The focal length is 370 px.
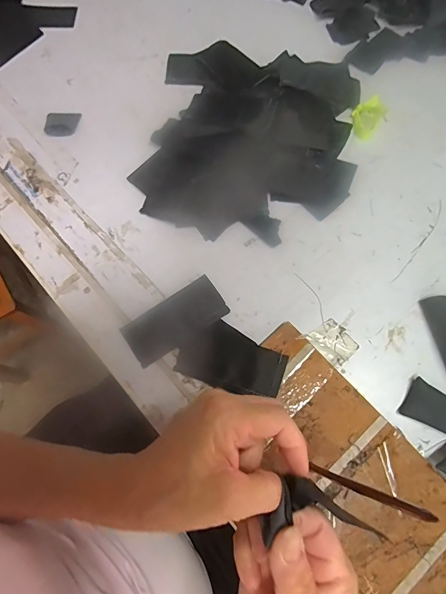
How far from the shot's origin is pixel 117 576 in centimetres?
28.9

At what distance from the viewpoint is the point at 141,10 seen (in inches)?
22.53

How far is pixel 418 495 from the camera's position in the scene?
1.165 feet

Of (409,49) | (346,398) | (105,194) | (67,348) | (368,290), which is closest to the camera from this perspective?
(346,398)

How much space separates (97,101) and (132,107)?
52 mm

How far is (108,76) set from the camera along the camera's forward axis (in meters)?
0.538

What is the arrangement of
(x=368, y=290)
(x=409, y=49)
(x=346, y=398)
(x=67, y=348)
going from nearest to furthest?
(x=346, y=398) < (x=368, y=290) < (x=409, y=49) < (x=67, y=348)

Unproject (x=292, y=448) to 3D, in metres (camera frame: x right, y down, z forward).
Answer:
(0.042, 0.090, 0.220)

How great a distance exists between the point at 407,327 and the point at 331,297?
0.295 ft

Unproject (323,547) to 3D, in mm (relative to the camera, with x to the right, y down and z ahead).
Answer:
(58, 144, 213)

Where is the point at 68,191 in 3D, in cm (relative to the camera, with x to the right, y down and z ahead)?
(-20.1, -13.7, 48.0)

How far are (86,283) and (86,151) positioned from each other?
0.189m

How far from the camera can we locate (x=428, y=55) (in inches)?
21.09

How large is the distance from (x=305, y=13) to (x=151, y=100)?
0.283 m

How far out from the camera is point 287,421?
0.709 feet

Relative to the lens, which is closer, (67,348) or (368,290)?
(368,290)

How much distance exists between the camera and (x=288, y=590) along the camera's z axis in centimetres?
19.1

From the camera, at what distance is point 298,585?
0.191 metres

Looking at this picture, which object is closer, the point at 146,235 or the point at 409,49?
the point at 146,235

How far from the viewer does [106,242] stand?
0.455m

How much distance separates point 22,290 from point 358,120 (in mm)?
1125

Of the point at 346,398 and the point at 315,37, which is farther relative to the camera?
the point at 315,37

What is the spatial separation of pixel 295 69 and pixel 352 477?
504mm
